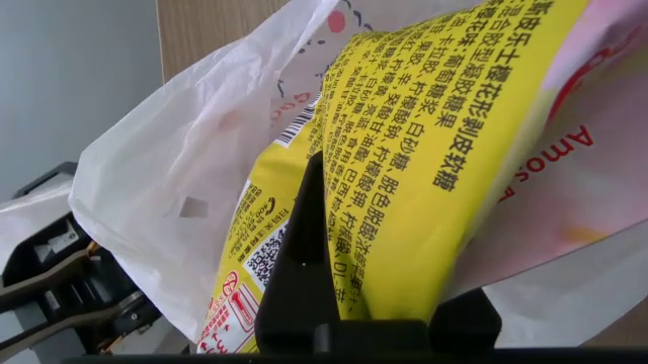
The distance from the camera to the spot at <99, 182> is seventeen centimetres.
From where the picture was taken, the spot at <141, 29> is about one hundred ten centimetres away.
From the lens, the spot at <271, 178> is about thirteen centimetres away.
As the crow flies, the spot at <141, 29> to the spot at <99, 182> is one hundred seventeen centimetres.
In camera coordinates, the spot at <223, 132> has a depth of nineteen centimetres.
